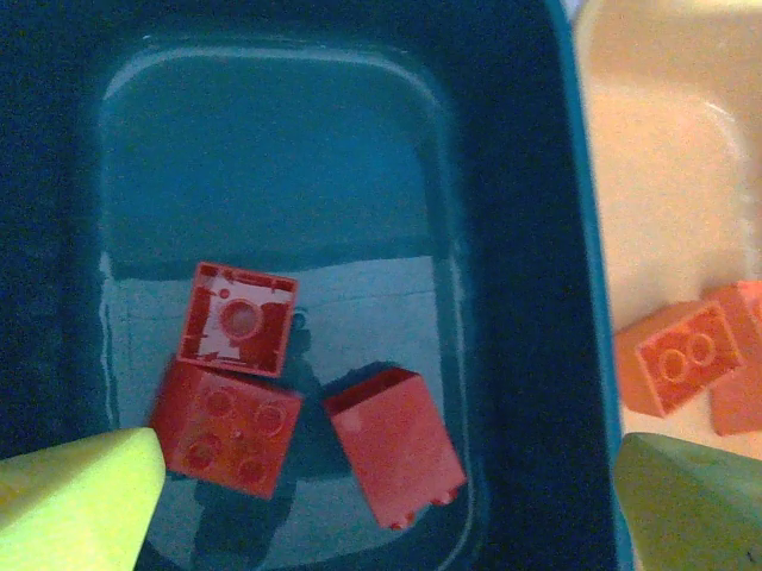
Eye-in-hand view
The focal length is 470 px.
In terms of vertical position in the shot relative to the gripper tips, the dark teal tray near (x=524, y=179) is further up.
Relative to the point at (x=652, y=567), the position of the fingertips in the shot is higher.
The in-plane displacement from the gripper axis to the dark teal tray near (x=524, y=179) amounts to 4cm to the right and 3cm up.
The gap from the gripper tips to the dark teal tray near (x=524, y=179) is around 10cm.
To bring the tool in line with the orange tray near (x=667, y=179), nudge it right.
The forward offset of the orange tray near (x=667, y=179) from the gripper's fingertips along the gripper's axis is 16cm.
